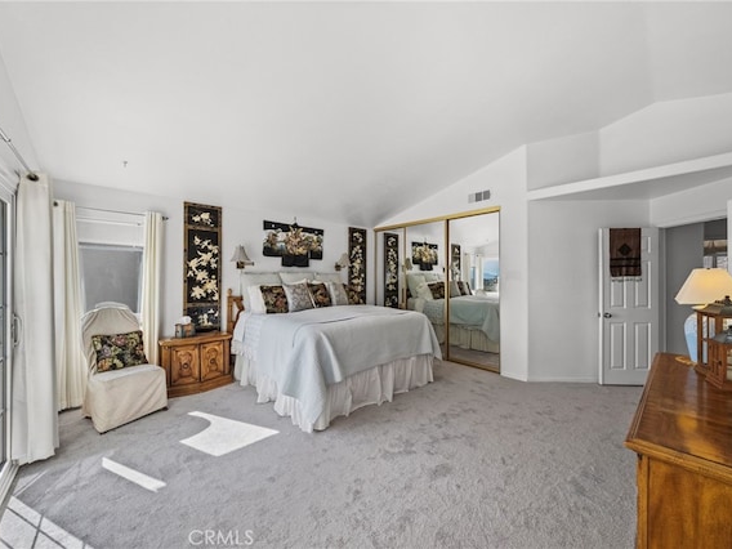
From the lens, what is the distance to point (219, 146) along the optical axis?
304cm

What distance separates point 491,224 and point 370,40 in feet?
9.24

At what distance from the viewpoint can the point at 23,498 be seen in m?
1.88

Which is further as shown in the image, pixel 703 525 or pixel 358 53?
pixel 358 53

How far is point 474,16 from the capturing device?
6.73ft

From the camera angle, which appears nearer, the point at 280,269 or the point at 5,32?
the point at 5,32

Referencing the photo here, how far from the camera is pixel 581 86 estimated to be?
9.13 ft

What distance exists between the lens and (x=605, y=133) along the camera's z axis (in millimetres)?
3544

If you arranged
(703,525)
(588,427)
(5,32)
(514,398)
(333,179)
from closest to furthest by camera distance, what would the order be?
(703,525) → (5,32) → (588,427) → (514,398) → (333,179)

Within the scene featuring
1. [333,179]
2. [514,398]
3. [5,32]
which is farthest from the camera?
[333,179]

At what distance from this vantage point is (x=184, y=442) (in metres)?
2.46

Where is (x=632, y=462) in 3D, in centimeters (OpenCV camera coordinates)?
(179, 126, 210)

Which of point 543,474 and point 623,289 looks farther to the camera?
point 623,289

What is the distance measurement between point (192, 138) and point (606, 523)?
154 inches

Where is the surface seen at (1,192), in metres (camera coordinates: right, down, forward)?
(-2.25, -0.51, 2.05)

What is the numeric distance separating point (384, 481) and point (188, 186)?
3.44 metres

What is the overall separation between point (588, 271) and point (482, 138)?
203 centimetres

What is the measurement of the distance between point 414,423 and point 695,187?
383 centimetres

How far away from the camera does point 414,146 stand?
355cm

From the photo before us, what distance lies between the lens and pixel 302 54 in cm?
221

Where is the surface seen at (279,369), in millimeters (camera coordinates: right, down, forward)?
(-805, 882, 3008)

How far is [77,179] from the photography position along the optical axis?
3172 millimetres

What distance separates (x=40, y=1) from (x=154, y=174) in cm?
170
